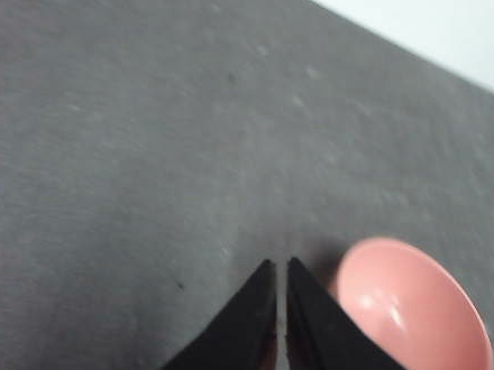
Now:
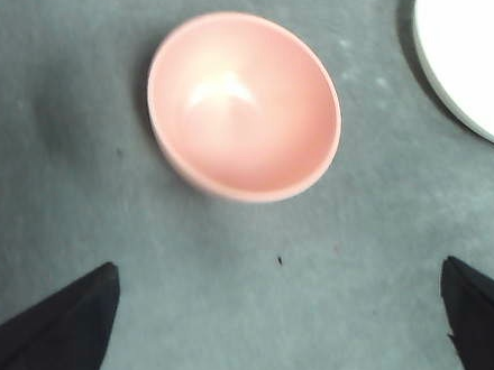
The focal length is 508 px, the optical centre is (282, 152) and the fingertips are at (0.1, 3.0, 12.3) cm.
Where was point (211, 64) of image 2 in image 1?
[384, 282]
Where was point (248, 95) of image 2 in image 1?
[403, 324]
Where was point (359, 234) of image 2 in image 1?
out of view
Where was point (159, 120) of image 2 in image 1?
[345, 301]
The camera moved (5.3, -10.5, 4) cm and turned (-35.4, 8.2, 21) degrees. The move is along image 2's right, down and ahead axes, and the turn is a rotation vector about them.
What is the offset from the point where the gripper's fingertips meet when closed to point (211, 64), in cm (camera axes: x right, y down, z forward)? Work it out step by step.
Match in image 1: (384, 282)
Lens distortion: small
With the camera's turn undone = (384, 282) rotated by (35.4, -8.2, -21) degrees = (294, -71)
Shift in y = -71 - 64 = -135 px
Pixels from centre = -71 - 152 = -223 px
Depth = (focal length * move down - pixels from centre * move ahead) / shift = (508 * (-10.5) - (-223) * 4) / (-135) = (-5334 - (-892)) / (-135) = -4442 / (-135) = 32.9 cm
Right of the camera = (x - centre x) * depth / focal length = (211 - 282) * 32.9 / 508 = -4.6 cm
Down from the camera = (y - centre y) * depth / focal length = (64 - 152) * 32.9 / 508 = -5.7 cm
From the fingertips = (right, down, depth) - fingertips = (-4.6, -5.7, 32.9) - (0.1, 3.0, 12.3) = (-4.7, -8.7, 20.6) cm
Would closing now pinch that exact spot? no
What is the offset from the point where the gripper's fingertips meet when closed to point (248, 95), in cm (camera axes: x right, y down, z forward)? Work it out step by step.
Match in image 1: (403, 324)
Lens distortion: small
With the camera's turn undone = (403, 324) rotated by (35.4, -8.2, -21) degrees = (322, -35)
Shift in y = -35 - 95 = -130 px
Pixels from centre = -35 - 152 = -187 px
Depth = (focal length * move down - pixels from centre * move ahead) / shift = (508 * (-10.5) - (-187) * 4) / (-130) = (-5334 - (-748)) / (-130) = -4586 / (-130) = 35.3 cm
Right of the camera = (x - centre x) * depth / focal length = (248 - 282) * 35.3 / 508 = -2.4 cm
Down from the camera = (y - centre y) * depth / focal length = (95 - 152) * 35.3 / 508 = -4.0 cm
From the fingertips = (right, down, depth) - fingertips = (-2.4, -4.0, 35.3) - (0.1, 3.0, 12.3) = (-2.5, -7.0, 23.0) cm
Would closing now pinch that exact spot? no
